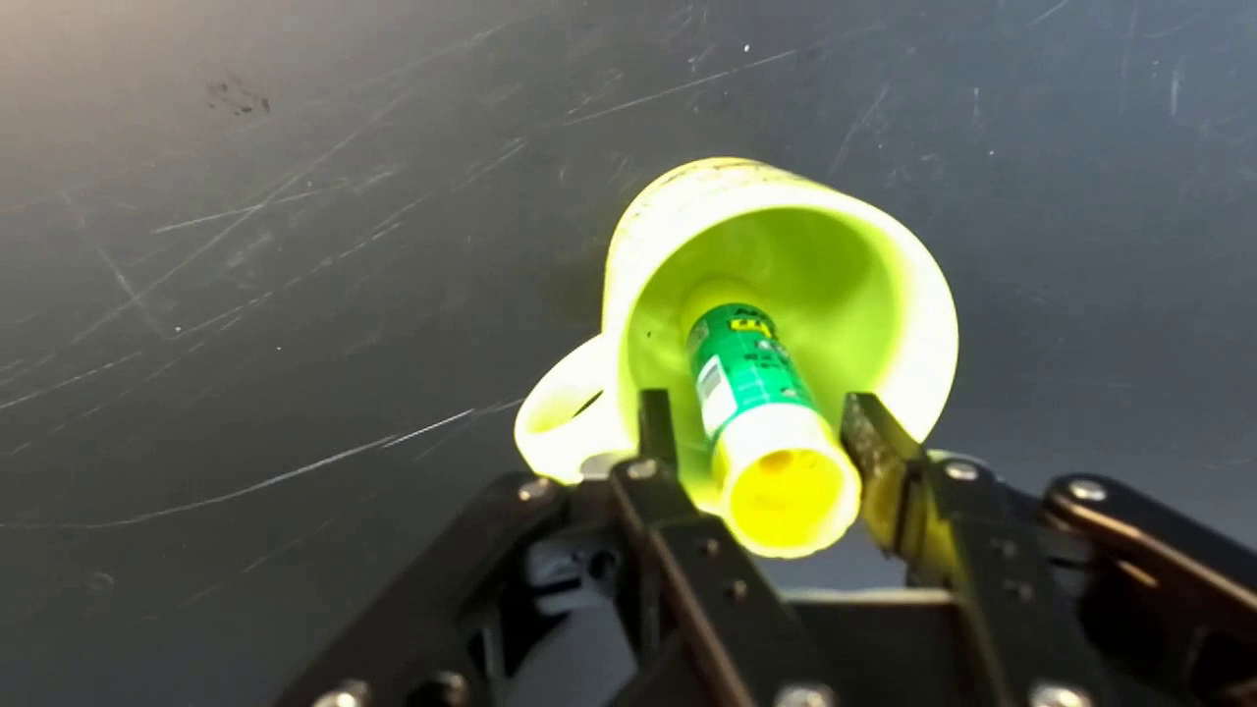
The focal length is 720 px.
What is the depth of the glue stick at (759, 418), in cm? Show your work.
Physical size ≈ 2.7 cm
Endpoints: (710, 445), (809, 391)
Size in the image = √((809 - 710)² + (445 - 391)²) = 113 px
Distance from the camera = focal length · physical size / size in the image = 720 · 2.7 / 113 = 17.2 cm
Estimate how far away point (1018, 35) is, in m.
0.24
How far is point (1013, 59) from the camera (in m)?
0.24
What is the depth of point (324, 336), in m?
0.27
